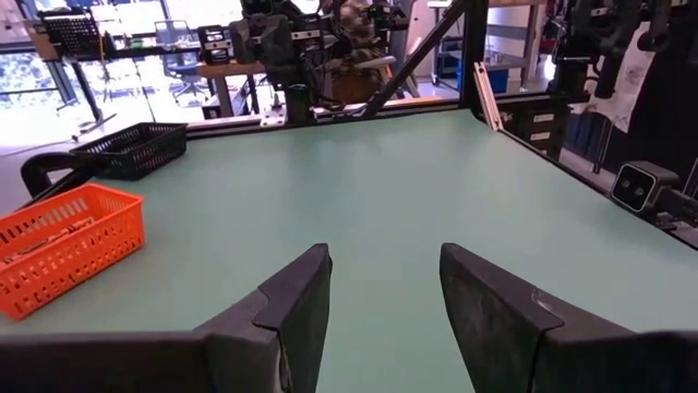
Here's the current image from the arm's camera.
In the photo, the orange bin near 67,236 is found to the left of the gripper.
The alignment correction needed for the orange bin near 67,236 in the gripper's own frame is 284 millimeters left and 90 millimeters down.
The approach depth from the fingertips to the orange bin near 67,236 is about 205 millimeters.
